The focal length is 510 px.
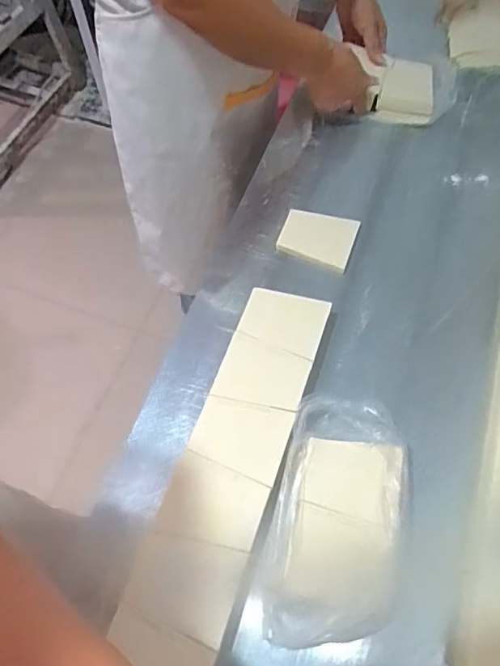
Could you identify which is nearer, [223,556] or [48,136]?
[223,556]

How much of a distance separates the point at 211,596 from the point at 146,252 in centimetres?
80.5

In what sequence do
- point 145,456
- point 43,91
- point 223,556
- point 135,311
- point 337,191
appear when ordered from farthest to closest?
1. point 43,91
2. point 135,311
3. point 337,191
4. point 145,456
5. point 223,556

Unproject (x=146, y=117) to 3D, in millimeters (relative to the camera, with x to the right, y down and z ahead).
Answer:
(-166, -348, 814)

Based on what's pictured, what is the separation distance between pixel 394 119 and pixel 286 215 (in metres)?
0.27

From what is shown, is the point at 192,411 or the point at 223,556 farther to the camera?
the point at 192,411

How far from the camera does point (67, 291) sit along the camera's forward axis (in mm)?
1652

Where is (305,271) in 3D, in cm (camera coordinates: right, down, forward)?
(7.5, -8.3, 68.5)

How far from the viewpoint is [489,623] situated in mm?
479

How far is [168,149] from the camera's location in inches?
33.95

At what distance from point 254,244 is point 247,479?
339mm

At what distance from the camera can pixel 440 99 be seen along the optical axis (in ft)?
2.74

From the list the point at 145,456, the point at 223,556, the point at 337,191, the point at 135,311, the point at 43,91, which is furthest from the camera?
the point at 43,91

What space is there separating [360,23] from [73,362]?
1.20m

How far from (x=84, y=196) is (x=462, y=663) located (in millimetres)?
1746

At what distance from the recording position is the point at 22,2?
165.0 cm

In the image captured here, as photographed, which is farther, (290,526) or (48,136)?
(48,136)

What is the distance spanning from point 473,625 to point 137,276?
1363 millimetres

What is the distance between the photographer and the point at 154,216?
102.2 cm

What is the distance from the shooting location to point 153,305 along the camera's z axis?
62.86 inches

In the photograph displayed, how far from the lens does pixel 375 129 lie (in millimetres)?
830

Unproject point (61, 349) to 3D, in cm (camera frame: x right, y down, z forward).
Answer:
(-59.1, 5.2, 158.0)

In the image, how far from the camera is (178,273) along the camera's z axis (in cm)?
116.6
